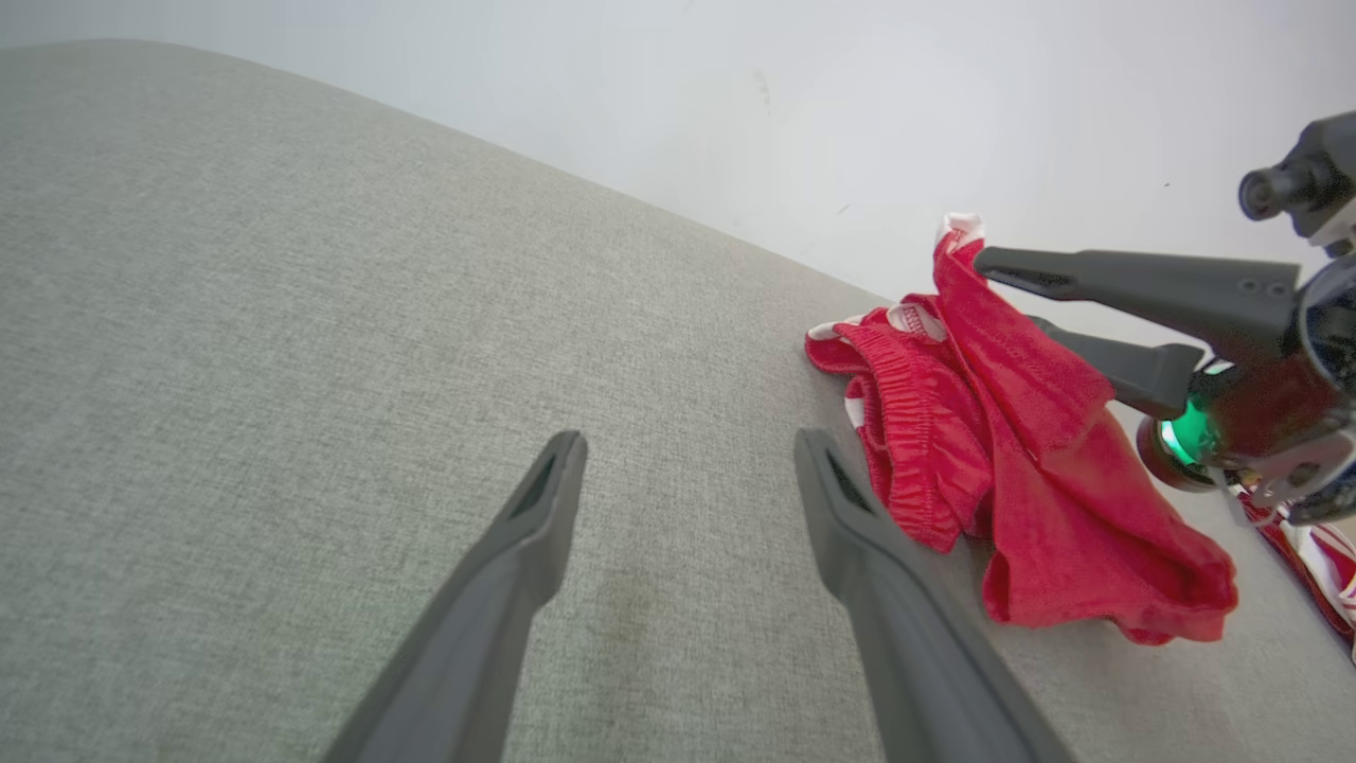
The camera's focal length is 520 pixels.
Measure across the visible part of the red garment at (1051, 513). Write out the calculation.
Actual size ≈ 16.7 cm
Edge pixels: (887, 309), (1156, 643)
Size in the image = √((1156 − 887)² + (643 − 309)²) = 429 px
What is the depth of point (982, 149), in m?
0.60
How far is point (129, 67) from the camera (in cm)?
27.0
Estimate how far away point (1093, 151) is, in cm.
59.7
